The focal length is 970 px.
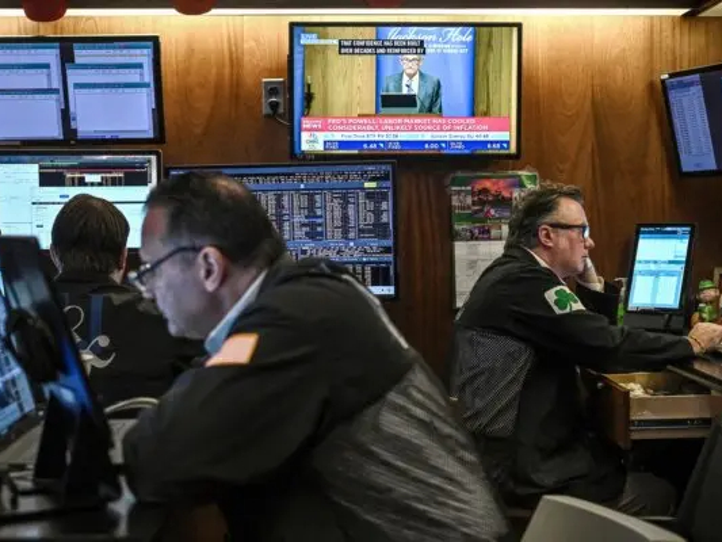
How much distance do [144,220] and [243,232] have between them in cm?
20

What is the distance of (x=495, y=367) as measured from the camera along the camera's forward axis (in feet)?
9.31

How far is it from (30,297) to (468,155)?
253 cm

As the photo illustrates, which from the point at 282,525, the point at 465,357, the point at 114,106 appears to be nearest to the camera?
the point at 282,525

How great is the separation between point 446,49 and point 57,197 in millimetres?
1635

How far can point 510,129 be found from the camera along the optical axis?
12.6ft

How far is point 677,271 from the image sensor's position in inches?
152

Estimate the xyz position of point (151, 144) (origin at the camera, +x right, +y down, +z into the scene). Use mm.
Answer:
(-830, -501, 3831)

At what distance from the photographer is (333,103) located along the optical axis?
12.5 feet

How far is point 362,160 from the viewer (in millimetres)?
3809

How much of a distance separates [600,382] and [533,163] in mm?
1122

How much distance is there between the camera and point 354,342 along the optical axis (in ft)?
5.02

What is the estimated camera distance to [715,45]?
13.3 feet

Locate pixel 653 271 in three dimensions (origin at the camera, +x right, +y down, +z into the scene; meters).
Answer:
(1.19, 0.00, 3.91)

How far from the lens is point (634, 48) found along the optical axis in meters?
4.05

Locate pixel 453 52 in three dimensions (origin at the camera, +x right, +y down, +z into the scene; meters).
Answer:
(0.36, -0.86, 3.79)

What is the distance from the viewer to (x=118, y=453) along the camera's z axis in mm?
1648

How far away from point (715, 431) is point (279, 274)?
102 cm

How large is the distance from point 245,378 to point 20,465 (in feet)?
1.78

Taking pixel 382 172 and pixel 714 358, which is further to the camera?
pixel 382 172

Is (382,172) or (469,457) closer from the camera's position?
(469,457)

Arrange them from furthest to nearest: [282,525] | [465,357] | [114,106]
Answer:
[114,106]
[465,357]
[282,525]

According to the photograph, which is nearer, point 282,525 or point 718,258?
point 282,525
